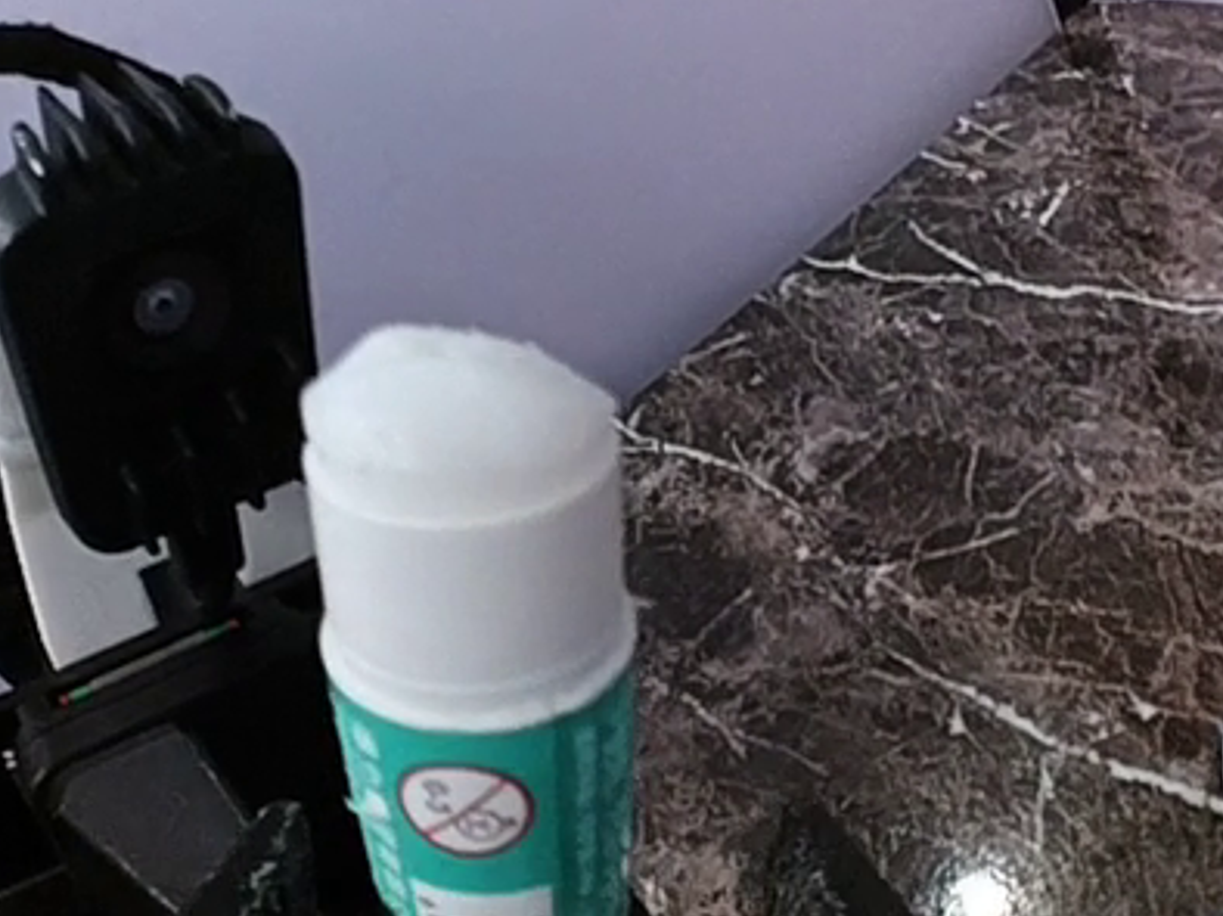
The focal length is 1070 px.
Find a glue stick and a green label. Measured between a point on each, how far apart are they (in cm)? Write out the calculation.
Glue stick: pixel (457, 461), depth ≈ 6.4 cm
Green label: pixel (498, 833), depth ≈ 7.1 cm
Offset across the image ≈ 2.9 cm
Depth offset = 7.1 − 6.4 = 0.7 cm
Straight-line distance = √(offset across the image² + depth offset²) = √(2.9² + 0.7²) = 3.0 cm
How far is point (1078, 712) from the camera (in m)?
0.330
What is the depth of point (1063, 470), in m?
0.421
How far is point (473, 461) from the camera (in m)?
0.064
